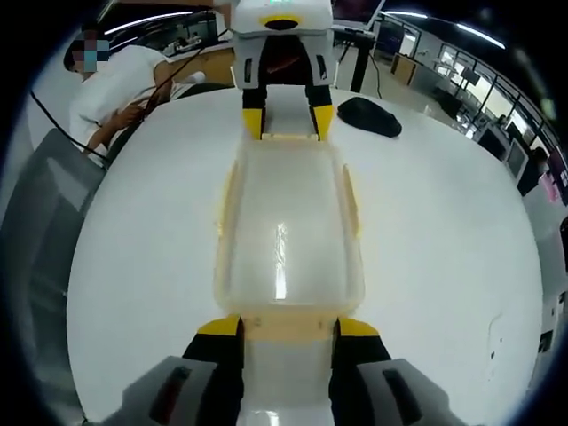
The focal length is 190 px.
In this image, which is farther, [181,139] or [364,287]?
[181,139]

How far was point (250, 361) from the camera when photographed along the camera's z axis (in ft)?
0.351

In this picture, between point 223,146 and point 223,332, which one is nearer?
point 223,332

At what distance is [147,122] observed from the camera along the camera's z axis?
10.13 inches

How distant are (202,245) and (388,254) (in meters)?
0.161

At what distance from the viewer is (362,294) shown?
0.129 metres

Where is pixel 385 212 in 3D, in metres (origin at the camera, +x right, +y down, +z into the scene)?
(0.098, -0.014, 0.164)

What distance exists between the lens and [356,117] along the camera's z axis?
218 mm

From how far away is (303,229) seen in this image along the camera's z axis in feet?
0.479

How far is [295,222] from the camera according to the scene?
5.85 inches

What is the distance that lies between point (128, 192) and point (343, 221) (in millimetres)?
258

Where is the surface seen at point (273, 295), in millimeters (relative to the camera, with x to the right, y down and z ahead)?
(-8, 47, 121)

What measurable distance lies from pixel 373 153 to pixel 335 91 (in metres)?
0.198

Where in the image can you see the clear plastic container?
(286, 232)

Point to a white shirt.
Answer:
(112, 89)

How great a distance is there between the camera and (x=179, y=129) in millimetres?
230

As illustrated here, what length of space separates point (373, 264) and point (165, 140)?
312 millimetres

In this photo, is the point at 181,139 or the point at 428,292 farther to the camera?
the point at 181,139

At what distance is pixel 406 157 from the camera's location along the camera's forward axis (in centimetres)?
20.6
